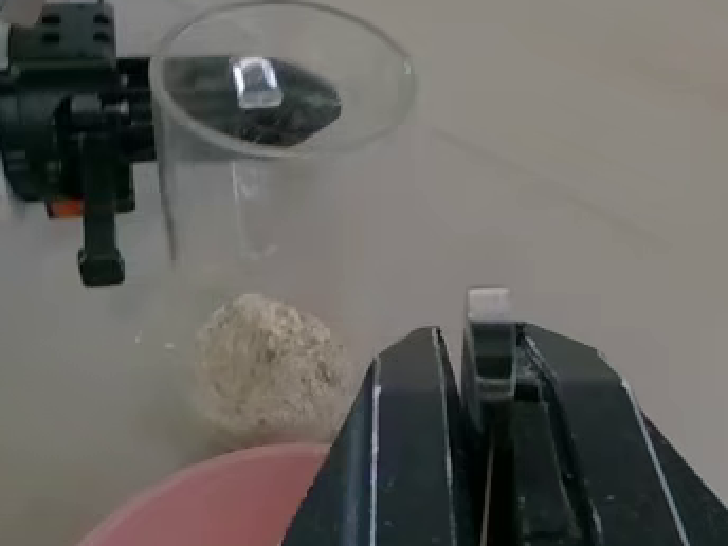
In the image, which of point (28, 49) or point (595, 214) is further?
point (595, 214)

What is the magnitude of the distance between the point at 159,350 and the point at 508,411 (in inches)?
9.42

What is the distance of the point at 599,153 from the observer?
39.7cm

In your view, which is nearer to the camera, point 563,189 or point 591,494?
point 591,494

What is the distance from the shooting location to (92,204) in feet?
0.833

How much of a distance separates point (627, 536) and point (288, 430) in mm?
229

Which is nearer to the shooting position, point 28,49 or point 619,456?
point 619,456

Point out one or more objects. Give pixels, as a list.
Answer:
- mug (276, 136)

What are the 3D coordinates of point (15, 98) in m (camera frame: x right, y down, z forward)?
(-0.101, -0.051, 0.246)

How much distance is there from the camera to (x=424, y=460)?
67 millimetres

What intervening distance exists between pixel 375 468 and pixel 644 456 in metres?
0.022

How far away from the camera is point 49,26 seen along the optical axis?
0.261m

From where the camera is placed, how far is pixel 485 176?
37.8cm

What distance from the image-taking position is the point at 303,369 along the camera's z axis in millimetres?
297

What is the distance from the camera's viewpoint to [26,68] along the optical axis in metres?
0.247

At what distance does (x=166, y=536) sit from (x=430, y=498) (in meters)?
0.182

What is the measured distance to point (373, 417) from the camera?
0.241ft

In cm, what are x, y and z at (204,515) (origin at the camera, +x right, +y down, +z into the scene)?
(-4.4, 6.8, 23.3)
